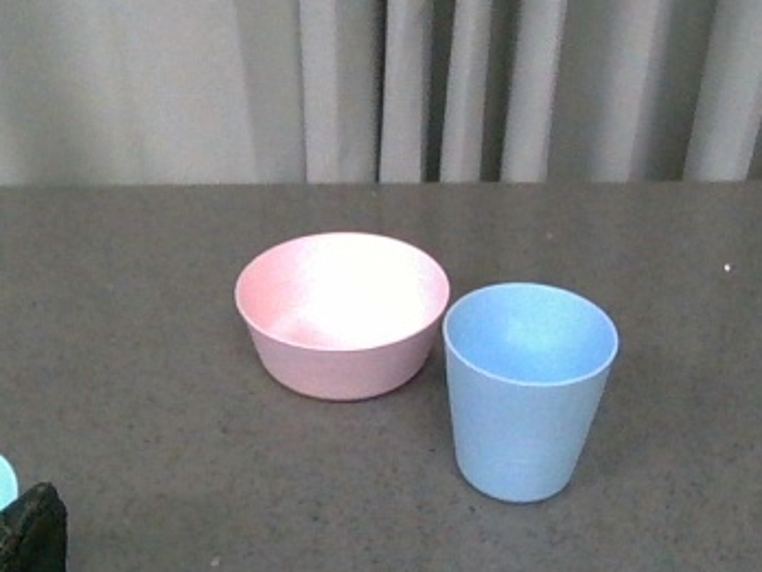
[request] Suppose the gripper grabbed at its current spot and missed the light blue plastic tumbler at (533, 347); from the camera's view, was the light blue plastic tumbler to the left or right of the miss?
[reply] right
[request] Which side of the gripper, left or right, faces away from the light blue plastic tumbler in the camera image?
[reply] left
